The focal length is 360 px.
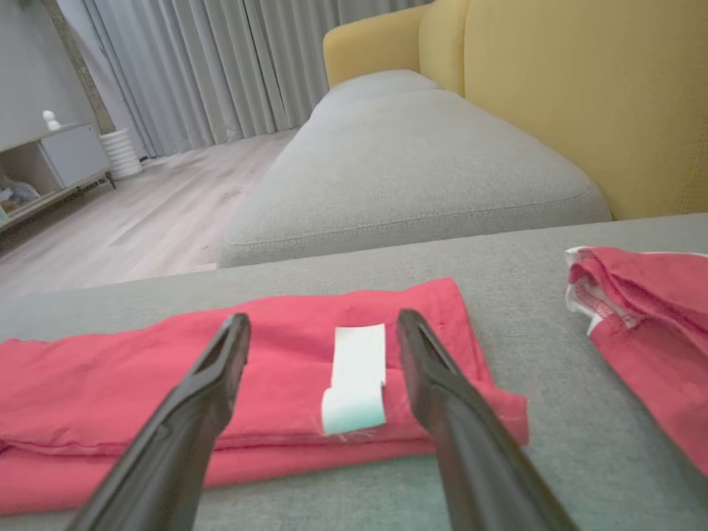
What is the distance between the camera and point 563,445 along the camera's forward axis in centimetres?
14.9

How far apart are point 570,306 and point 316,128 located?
96.0 cm

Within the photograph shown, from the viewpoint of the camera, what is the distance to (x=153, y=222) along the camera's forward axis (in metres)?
1.767

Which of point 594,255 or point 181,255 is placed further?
point 181,255

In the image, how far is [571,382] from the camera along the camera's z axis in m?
0.175

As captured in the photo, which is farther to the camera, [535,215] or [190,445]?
[535,215]

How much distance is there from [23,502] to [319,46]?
3563mm

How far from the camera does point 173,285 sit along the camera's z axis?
0.355 metres

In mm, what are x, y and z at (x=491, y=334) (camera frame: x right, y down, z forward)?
(77, 39, 210)

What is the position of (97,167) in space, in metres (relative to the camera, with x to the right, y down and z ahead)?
(-1.807, -0.702, 2.450)

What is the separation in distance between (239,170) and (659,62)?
89.25 inches

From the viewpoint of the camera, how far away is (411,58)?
7.796ft

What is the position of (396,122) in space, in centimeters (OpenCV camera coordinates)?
(9.3, -32.1, 86.3)

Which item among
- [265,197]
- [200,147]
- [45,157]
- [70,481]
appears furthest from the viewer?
[200,147]

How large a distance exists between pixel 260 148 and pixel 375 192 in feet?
8.486

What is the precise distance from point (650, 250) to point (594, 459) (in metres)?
0.198

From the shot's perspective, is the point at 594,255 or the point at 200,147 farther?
the point at 200,147

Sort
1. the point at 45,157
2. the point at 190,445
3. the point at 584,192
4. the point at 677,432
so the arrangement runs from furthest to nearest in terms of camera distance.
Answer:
1. the point at 45,157
2. the point at 584,192
3. the point at 677,432
4. the point at 190,445

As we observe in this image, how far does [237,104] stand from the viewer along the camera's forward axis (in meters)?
3.335

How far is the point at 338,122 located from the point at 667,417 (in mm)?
1027

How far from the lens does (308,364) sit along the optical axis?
0.179 m

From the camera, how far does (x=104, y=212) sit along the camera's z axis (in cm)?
209.1

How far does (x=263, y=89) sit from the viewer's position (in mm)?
3282
